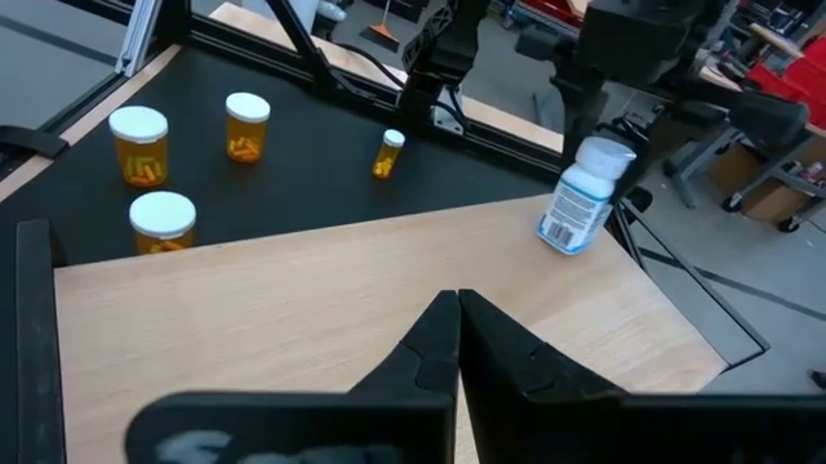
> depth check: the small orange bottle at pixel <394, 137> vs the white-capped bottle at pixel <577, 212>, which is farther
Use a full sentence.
Between the small orange bottle at pixel <394, 137> and the white-capped bottle at pixel <577, 212>, the greater distance from the camera belongs to the small orange bottle.
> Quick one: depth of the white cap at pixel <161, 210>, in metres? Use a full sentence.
The white cap at pixel <161, 210> is at a depth of 0.331 m.
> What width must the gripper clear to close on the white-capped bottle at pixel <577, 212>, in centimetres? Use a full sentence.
For the white-capped bottle at pixel <577, 212>, the width is 4.1 cm.
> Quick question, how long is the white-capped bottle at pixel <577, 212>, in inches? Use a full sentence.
Along its longest axis, the white-capped bottle at pixel <577, 212> measures 3.5 in.
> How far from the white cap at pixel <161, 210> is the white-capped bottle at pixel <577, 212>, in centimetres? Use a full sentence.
The vector from the white-capped bottle at pixel <577, 212> to the white cap at pixel <161, 210> has a length of 32.3 cm.
